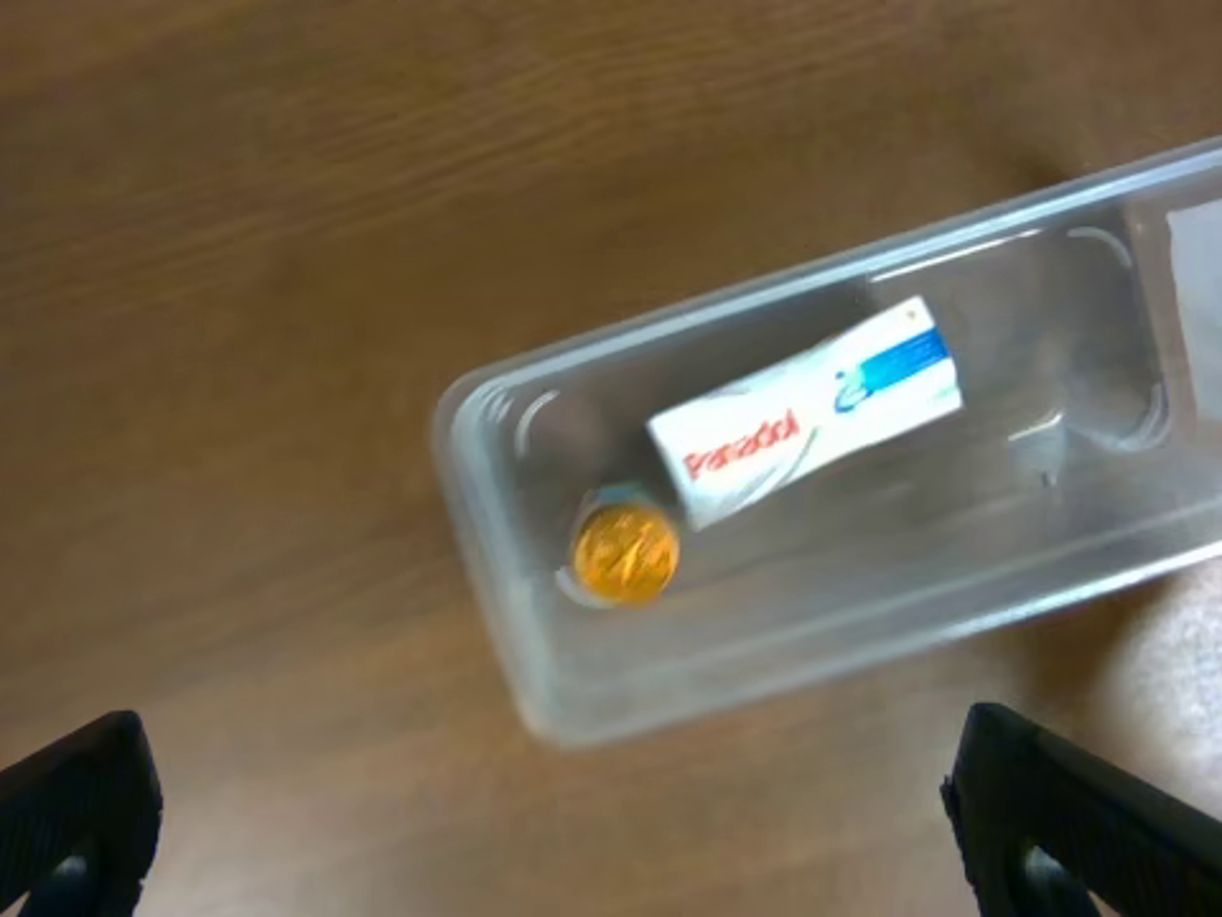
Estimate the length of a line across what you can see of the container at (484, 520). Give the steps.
Actual span ≈ 18.1 cm
Opposite edges: (887, 241), (1006, 622)
Span in the image = √((1006 - 887)² + (622 - 241)²) = 399 px
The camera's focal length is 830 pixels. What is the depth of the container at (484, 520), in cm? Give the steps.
Distance from the camera = focal length · actual span / span in the image = 830 · 18.1 / 399 = 37.7 cm
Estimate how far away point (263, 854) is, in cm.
38.8
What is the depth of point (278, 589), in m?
0.373
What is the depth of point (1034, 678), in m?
0.379
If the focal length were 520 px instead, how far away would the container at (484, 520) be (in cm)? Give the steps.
Distance from the camera = focal length · actual span / span in the image = 520 · 18.1 / 399 = 23.6 cm
